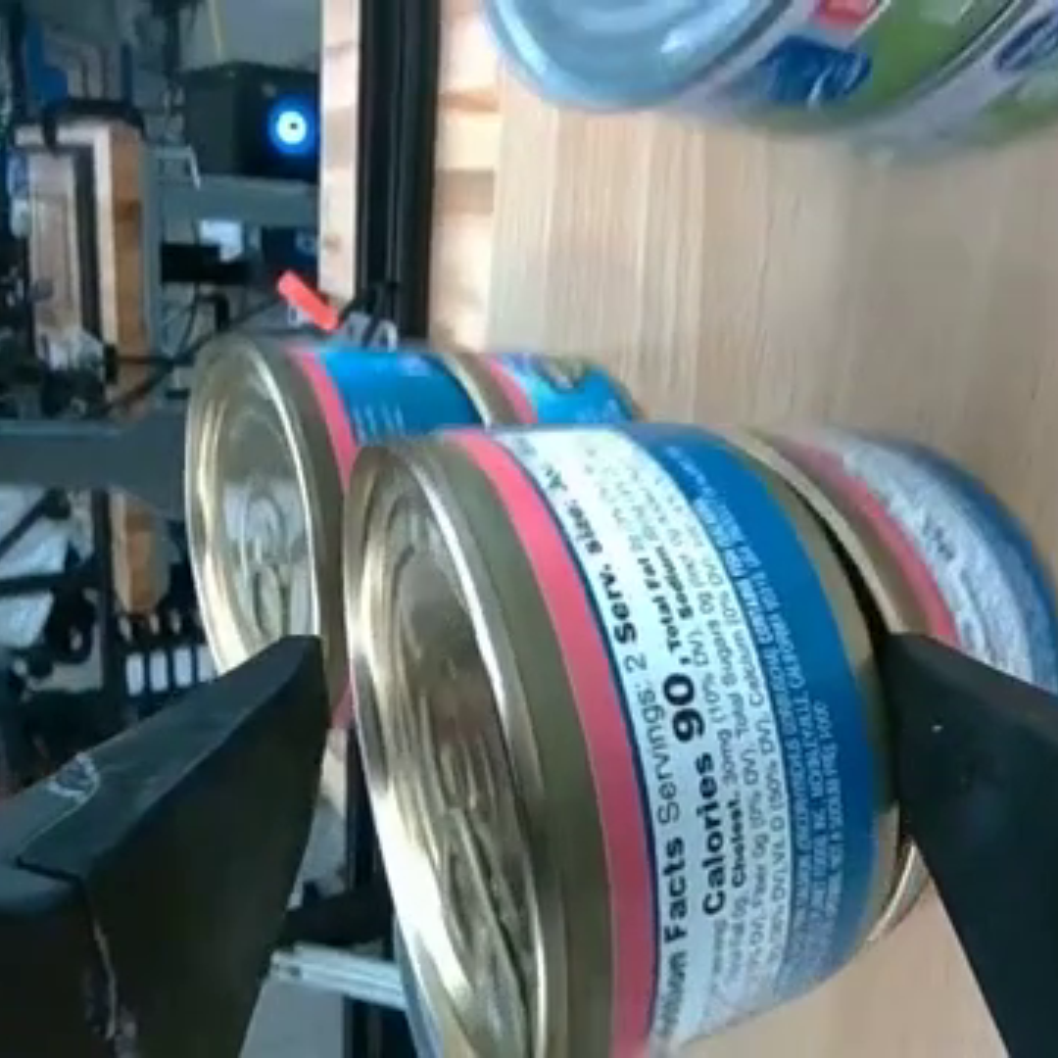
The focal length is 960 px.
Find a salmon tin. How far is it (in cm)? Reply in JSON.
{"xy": [789, 63], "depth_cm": 10.9}
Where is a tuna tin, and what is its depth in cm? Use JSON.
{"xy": [618, 706], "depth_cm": 9.8}
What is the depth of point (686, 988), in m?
0.103
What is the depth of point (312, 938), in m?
0.704
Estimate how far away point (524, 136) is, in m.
0.248
